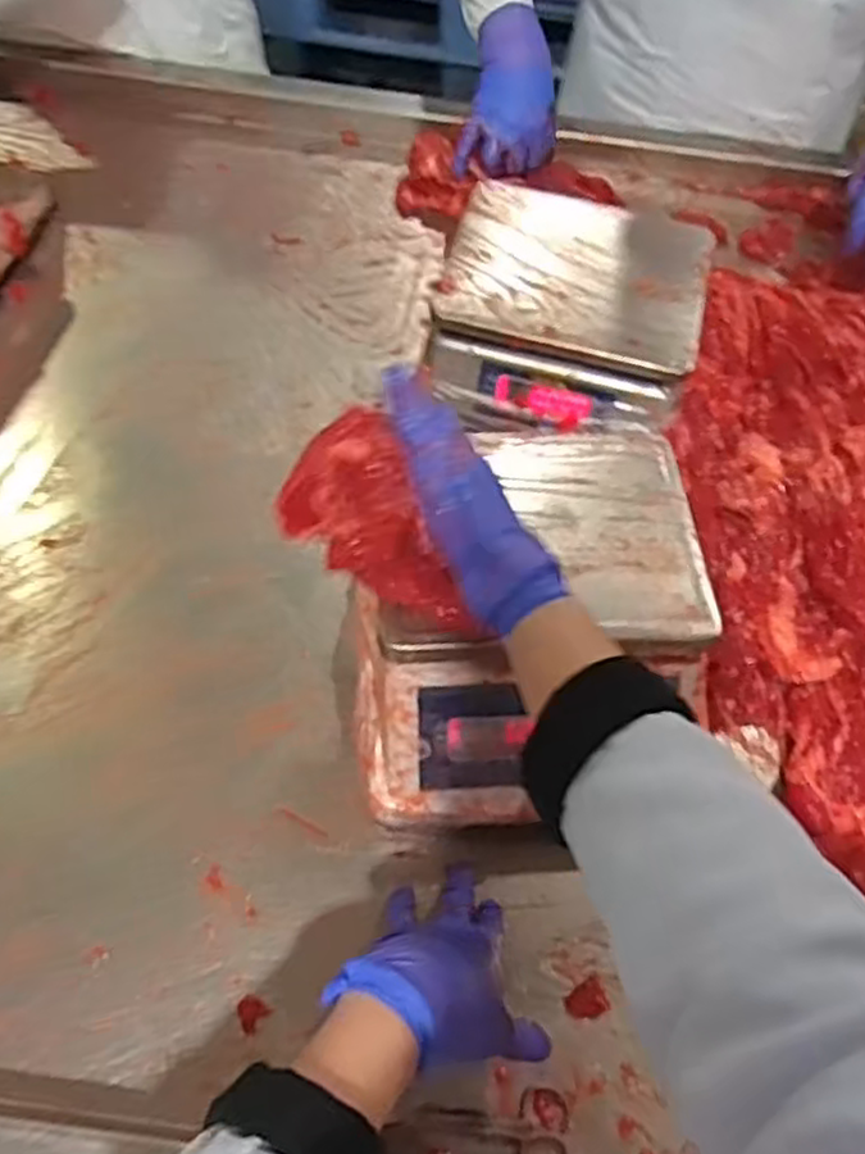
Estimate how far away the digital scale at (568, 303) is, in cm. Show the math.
Opposite edges: (430, 288), (700, 343)
Physical span ~ 24.8 cm
Span in the image = sqrt((700 - 430)**2 + (343 - 288)**2) = 276 px
Focal length ~ 900 px
Depth = focal length * physical span / span in the image = 900 * 24.8 / 276 = 80.9 cm
